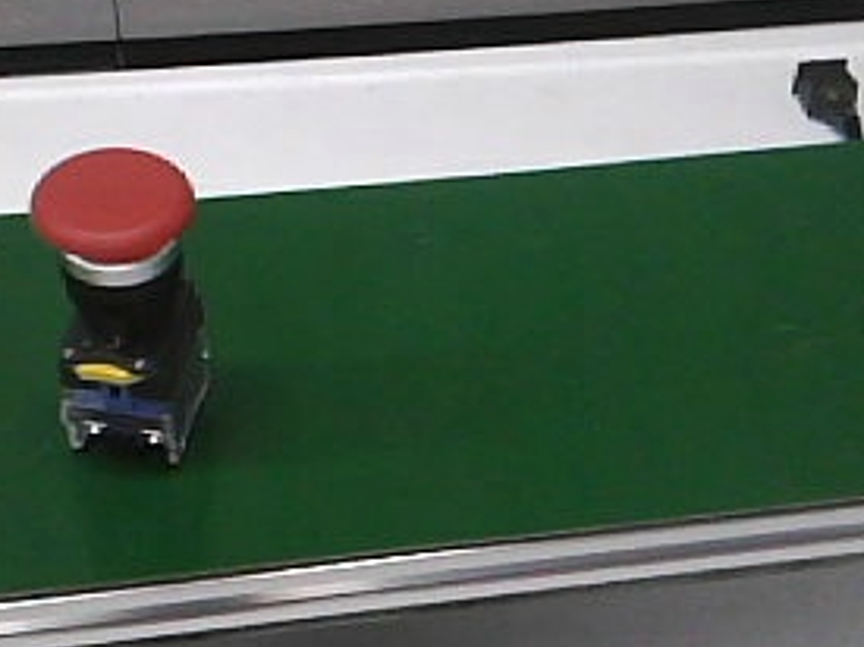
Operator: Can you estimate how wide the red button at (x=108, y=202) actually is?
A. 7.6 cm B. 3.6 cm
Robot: B
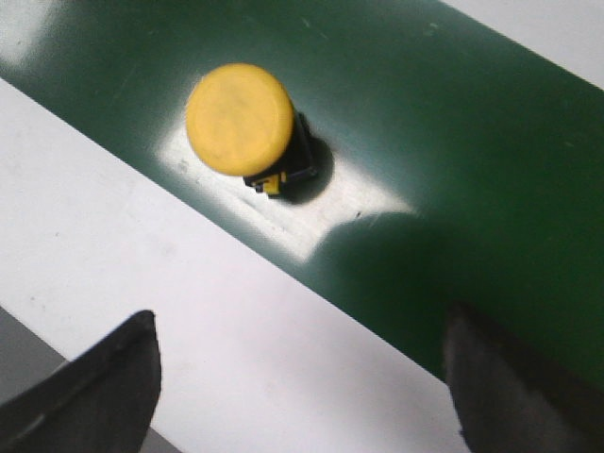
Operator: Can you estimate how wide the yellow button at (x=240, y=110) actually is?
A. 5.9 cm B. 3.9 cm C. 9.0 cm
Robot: B
